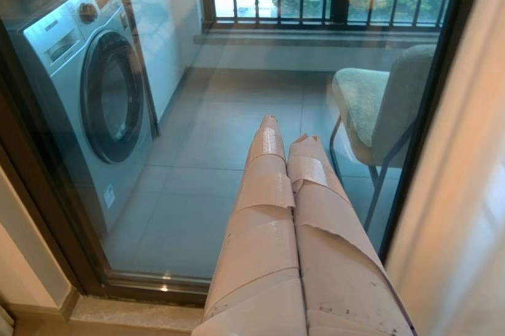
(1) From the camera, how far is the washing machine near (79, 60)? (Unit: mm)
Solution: About 793 mm from the camera.
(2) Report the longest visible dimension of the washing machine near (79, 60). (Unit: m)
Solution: I make the washing machine near (79, 60) about 0.459 m.
